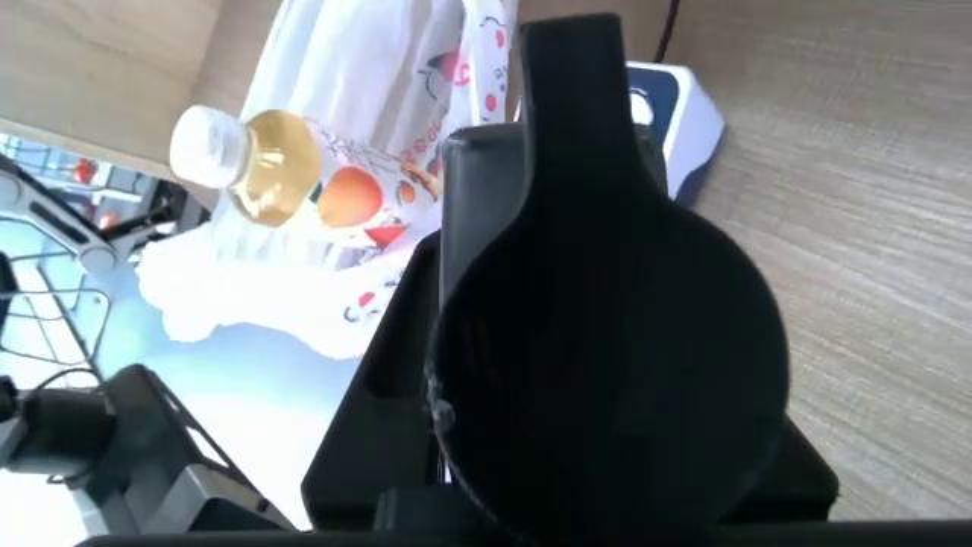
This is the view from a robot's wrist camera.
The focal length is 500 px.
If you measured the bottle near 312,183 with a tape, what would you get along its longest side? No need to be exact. ~137 millimetres
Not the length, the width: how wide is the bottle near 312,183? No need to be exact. ~64 millimetres
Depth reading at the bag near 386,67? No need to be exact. ~406 millimetres
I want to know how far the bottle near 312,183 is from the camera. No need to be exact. ~282 millimetres
